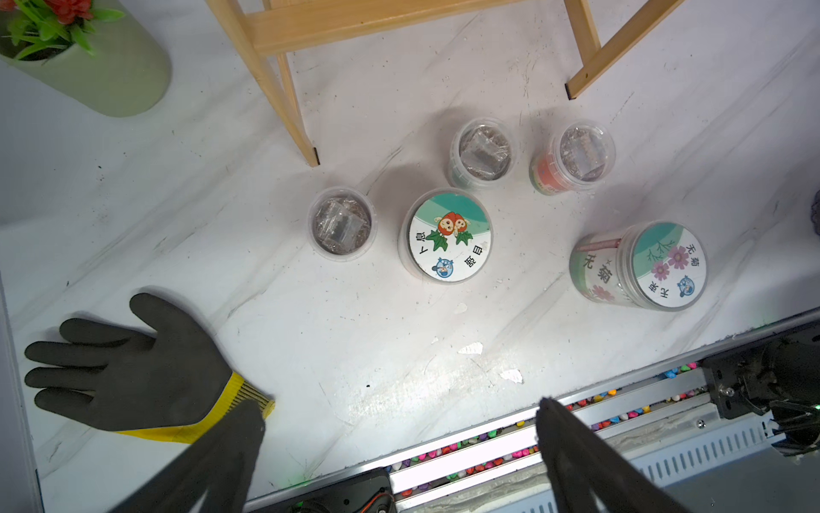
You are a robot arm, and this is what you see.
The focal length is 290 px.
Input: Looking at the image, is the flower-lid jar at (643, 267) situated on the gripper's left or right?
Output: Right, judging by the image.
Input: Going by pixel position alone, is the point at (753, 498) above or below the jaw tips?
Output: In the photo, the point at (753, 498) is below the jaw tips.
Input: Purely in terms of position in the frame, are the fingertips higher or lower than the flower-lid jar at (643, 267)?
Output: The fingertips are lower in the frame.
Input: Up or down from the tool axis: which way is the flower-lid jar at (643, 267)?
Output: Shift down.
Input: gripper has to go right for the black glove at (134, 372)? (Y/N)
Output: N
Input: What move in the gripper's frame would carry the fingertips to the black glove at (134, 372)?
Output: It's 270 mm to the left, 143 mm down and 145 mm forward.
